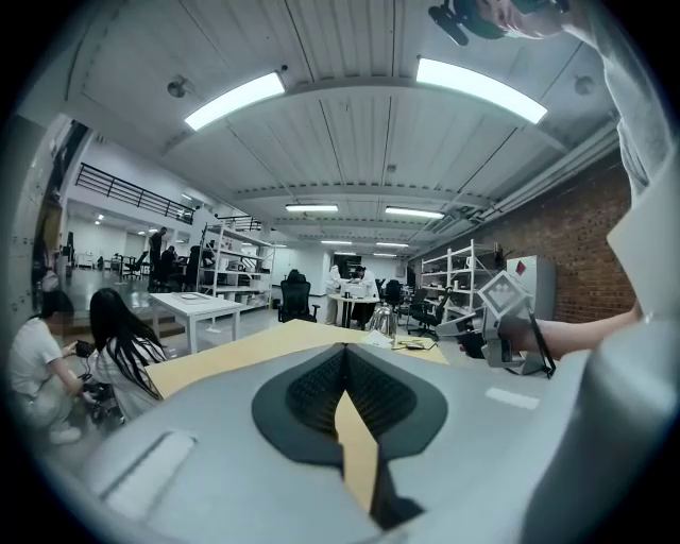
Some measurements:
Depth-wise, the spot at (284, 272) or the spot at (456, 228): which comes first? spot at (456, 228)
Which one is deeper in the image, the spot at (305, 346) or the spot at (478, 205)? spot at (478, 205)
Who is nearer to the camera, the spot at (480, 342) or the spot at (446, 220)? spot at (480, 342)
